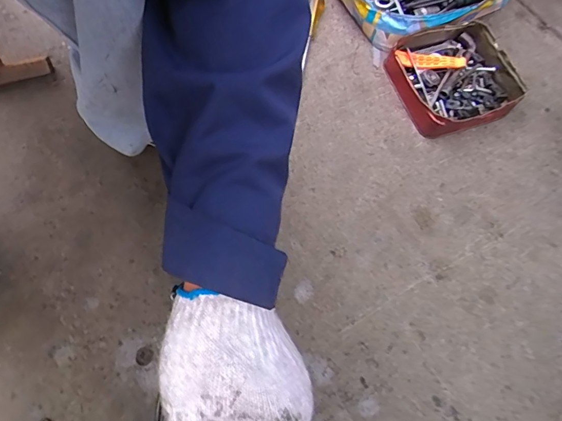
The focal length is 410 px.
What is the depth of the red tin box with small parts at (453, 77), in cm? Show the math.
Opposite edges: (402, 106), (505, 52)
Real size: about 17.8 cm
Apparent size = sqrt((505 - 402)^2 + (106 - 52)^2) = 116 px
Depth = focal length * real size / apparent size = 410 * 17.8 / 116 = 62.9 cm
